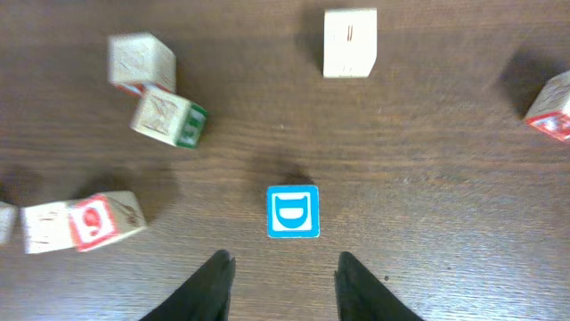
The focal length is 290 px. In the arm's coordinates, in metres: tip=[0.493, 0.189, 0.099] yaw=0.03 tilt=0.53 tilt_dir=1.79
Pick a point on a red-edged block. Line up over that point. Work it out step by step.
Red-edged block: at (105, 217)
Going straight down, the gripper lands at: (296, 231)
Offset right in the picture: about -0.122 m
Offset up in the picture: about 0.006 m
Picture right, in the arm's axes = (cos(yaw), sin(yaw)) = (cos(0.03), sin(0.03)) = (1.000, 0.030)
Picture up, in the arm's axes = (-sin(yaw), cos(yaw)) = (-0.030, 1.000)
Move = offset right * picture right + offset up * picture up = -0.122 * (1.000, 0.030) + 0.006 * (-0.030, 1.000) = (-0.122, 0.002) m
Target = tip + move = (0.493, 0.189) + (-0.122, 0.002) = (0.371, 0.191) m
Distance to move = sqrt((-0.122)^2 + 0.002^2) = 0.122 m
Lined up to begin with (within 0.02 m)? 0.122 >= 0.02, so no
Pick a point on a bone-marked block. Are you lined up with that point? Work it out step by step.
Bone-marked block: at (141, 58)
Going straight down, the gripper lands at: (296, 231)
Offset right in the picture: about -0.101 m
Offset up in the picture: about 0.109 m
Picture right, in the arm's axes = (cos(yaw), sin(yaw)) = (cos(0.03), sin(0.03)) = (1.000, 0.030)
Picture up, in the arm's axes = (-sin(yaw), cos(yaw)) = (-0.030, 1.000)
Move = offset right * picture right + offset up * picture up = -0.101 * (1.000, 0.030) + 0.109 * (-0.030, 1.000) = (-0.104, 0.106) m
Target = tip + move = (0.493, 0.189) + (-0.104, 0.106) = (0.389, 0.295) m
Distance to move = sqrt((-0.104)^2 + 0.106^2) = 0.148 m
Lined up (within 0.02 m)? 0.148 >= 0.02, so no
